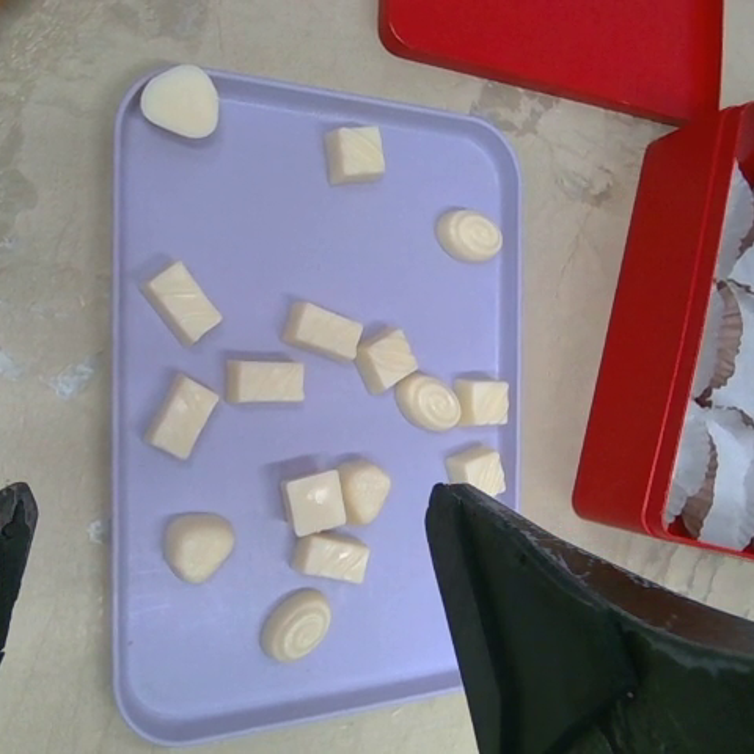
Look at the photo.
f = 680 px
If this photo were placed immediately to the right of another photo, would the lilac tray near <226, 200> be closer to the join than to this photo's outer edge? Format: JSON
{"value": "yes"}
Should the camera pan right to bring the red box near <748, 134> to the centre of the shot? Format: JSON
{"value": "yes"}
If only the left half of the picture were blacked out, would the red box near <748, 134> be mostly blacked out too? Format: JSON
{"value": "no"}
